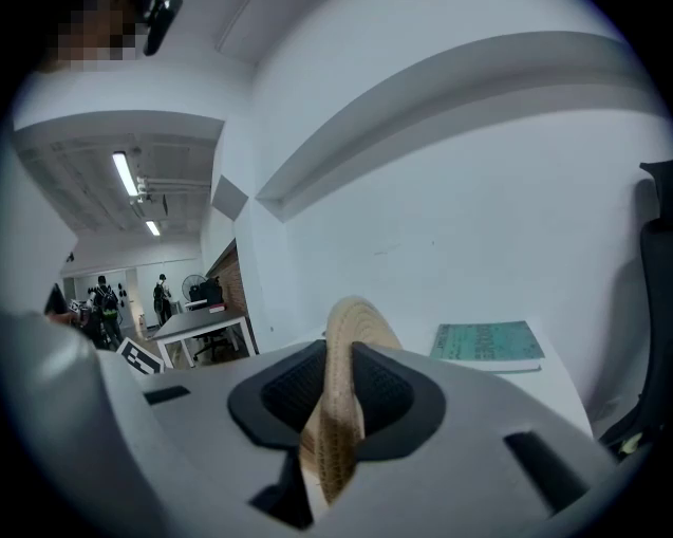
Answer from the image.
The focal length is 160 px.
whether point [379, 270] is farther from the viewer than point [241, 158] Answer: no
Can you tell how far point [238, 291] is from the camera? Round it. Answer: 192 cm from the camera.
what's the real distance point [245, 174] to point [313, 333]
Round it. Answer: It comes to 90 cm.
